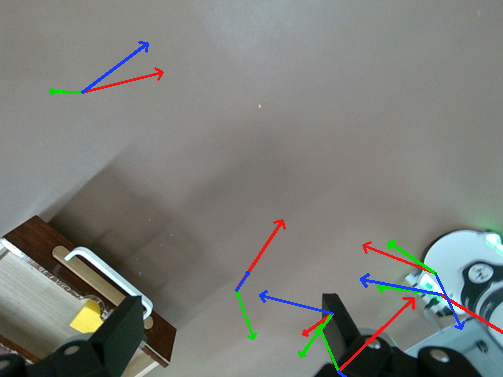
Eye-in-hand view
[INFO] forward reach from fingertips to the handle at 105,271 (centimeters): 31.0
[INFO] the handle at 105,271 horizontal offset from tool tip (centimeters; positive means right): -22.2
